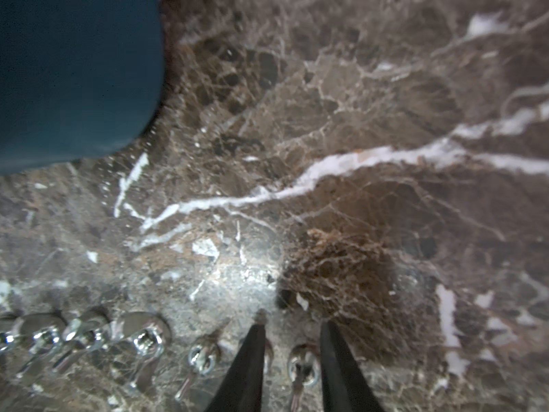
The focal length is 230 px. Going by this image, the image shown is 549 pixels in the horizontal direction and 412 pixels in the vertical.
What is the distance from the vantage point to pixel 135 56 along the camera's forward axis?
8.7 centimetres

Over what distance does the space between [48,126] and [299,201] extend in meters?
0.085

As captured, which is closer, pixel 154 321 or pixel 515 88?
pixel 515 88

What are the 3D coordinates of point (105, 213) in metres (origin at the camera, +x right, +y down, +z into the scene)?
(-0.091, 0.004, 0.130)

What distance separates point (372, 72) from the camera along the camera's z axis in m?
0.086

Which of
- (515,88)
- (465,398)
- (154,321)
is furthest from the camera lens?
(154,321)

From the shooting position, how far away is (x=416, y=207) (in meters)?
0.089

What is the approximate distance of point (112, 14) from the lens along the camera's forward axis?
0.076m

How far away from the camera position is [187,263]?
12.1cm

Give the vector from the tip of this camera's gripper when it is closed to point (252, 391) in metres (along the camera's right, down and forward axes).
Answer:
(-0.013, 0.002, -0.024)

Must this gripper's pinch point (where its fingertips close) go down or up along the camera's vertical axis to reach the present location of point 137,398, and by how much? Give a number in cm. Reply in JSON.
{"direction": "down", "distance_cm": 6.0}

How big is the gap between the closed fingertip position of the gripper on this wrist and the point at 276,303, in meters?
0.019

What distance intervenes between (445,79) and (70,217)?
0.192 meters

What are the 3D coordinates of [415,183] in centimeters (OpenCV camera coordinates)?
(5.6, -0.8, 8.8)

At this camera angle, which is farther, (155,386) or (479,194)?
(155,386)

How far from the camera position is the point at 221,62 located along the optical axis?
0.330ft

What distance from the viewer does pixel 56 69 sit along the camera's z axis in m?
0.066

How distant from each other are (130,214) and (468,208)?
155 millimetres

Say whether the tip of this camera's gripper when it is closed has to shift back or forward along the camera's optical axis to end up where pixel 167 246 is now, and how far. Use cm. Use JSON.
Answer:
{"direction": "forward", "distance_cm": 2.8}

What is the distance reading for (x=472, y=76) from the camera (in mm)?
78

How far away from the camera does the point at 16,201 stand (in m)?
0.146

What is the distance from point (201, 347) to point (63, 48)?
0.124 metres

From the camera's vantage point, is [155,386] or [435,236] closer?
[435,236]

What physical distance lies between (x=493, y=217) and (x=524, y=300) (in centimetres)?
3.3

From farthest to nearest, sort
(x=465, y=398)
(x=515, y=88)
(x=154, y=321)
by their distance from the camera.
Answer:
(x=154, y=321)
(x=465, y=398)
(x=515, y=88)

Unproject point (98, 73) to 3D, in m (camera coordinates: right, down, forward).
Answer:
(-0.055, -0.039, 0.076)

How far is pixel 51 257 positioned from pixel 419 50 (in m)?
0.213
